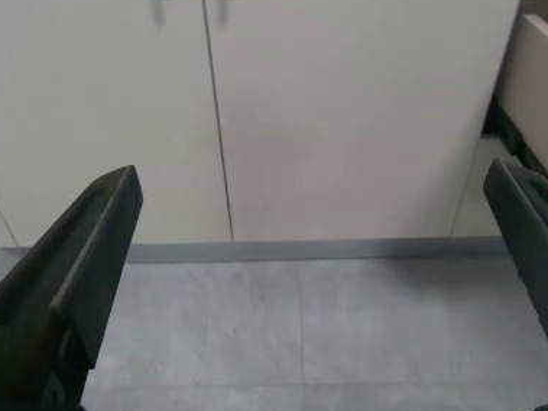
Identify whichever of the spot at column 511, row 330 and the spot at column 308, row 102 lies farther from the camera.
Answer:
The spot at column 511, row 330.
How far back from the lens is the spot at column 301, row 83? (in mm)
Answer:
667 millimeters.
Give me the direct distance from the spot at column 347, row 164 to the spot at column 529, row 326. (in mm)
Answer:
462 millimeters.
need distance the spot at column 301, row 83 to the spot at column 308, row 102
(in mm)
Answer:
32 millimeters.
